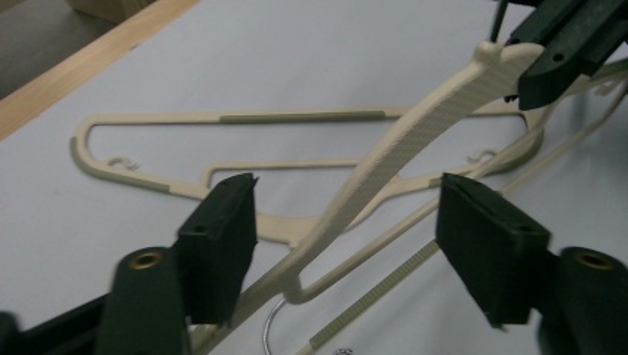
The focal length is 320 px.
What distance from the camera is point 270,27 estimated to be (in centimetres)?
38.3

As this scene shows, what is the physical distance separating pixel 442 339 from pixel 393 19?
0.342 meters

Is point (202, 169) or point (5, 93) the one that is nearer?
point (202, 169)

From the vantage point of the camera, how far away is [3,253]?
22.9cm

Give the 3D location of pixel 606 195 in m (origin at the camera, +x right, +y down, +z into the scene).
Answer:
(0.215, 0.014, 0.235)

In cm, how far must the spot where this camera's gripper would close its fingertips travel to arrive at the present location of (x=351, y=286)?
11.3

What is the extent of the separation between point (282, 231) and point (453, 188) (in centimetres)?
15.4

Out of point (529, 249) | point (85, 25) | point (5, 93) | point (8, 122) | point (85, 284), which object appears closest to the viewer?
point (529, 249)

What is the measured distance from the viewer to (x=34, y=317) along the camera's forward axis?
0.203 meters

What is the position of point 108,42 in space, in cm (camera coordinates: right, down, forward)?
(-26.8, -17.7, 41.5)

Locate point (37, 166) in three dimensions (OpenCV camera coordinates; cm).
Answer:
(-23.9, -1.0, 27.5)

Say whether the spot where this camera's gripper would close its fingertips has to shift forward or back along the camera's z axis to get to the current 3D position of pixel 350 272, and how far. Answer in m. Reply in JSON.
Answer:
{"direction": "forward", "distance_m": 0.094}

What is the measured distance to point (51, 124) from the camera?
0.303 meters

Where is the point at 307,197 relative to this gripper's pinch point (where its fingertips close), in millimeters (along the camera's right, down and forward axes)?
(-15, 8, 132)

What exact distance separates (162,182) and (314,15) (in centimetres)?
27.4

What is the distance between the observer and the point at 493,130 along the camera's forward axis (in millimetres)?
275

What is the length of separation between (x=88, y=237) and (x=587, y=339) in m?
0.279

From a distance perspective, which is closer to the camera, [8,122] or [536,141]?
[536,141]

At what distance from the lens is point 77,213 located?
0.246m

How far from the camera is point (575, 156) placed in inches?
10.10

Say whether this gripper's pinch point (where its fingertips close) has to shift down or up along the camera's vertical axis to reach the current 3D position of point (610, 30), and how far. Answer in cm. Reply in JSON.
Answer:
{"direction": "up", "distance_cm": 6.0}

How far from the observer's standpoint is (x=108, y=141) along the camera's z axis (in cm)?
28.8

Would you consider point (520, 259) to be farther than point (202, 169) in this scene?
No

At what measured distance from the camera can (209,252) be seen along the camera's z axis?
0.069 meters

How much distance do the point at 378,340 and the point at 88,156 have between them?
27.4 centimetres

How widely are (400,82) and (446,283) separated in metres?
0.197

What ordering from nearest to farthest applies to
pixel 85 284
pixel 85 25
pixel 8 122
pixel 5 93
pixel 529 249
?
pixel 529 249 < pixel 85 284 < pixel 8 122 < pixel 5 93 < pixel 85 25
